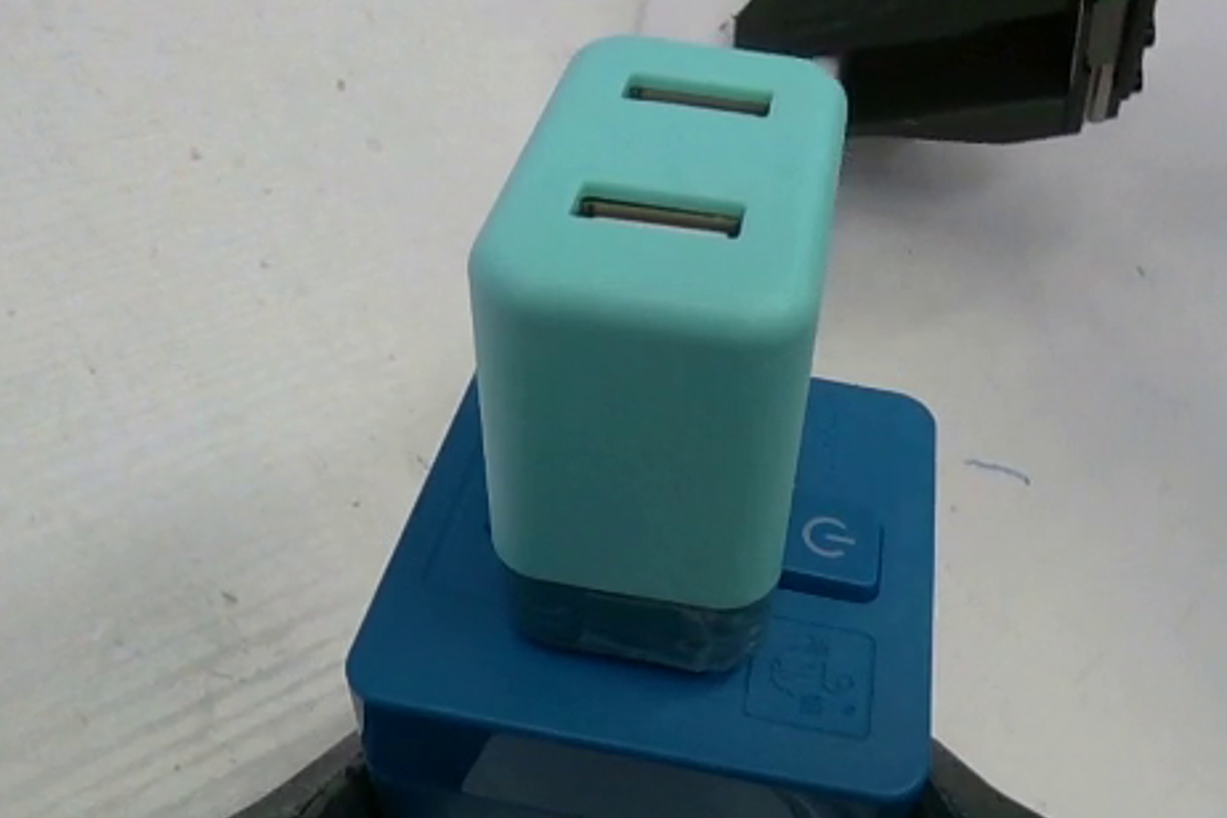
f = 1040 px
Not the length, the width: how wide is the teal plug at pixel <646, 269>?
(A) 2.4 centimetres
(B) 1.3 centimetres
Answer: (A) 2.4 centimetres
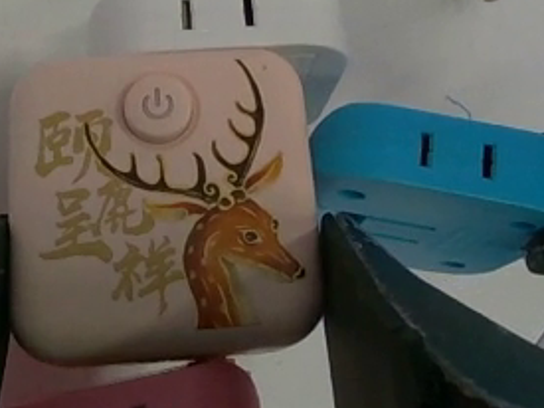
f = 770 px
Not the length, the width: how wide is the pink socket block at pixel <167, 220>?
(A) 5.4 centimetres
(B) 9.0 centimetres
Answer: (A) 5.4 centimetres
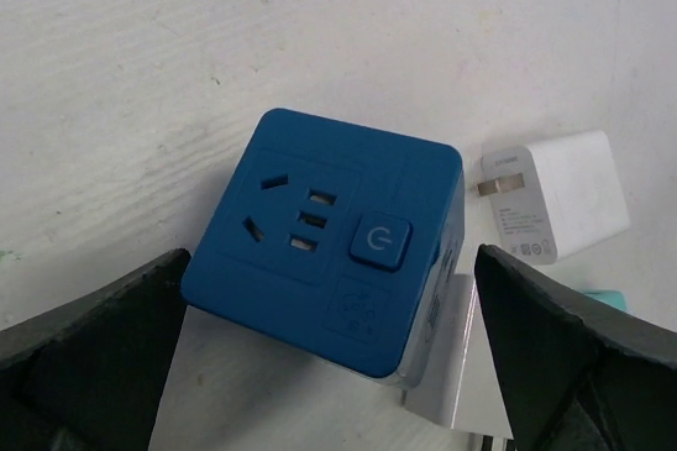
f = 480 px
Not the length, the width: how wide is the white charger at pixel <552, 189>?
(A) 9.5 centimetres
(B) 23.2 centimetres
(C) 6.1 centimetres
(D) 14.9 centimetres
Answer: (C) 6.1 centimetres
